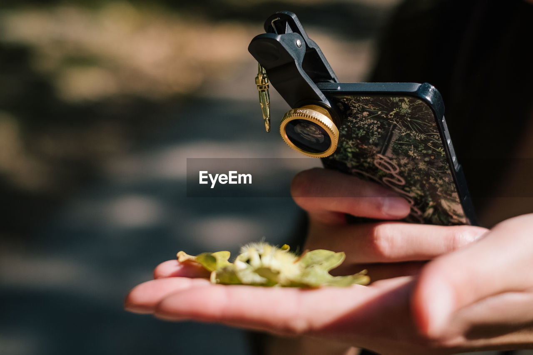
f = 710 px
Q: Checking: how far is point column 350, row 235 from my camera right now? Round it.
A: 15 in
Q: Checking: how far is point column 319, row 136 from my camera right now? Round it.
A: 13 in
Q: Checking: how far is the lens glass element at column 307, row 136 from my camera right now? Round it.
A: 13 in
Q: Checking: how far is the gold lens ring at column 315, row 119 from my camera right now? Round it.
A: 12 in
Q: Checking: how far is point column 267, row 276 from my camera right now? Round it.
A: 11 in
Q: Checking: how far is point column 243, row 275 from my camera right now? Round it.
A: 12 in
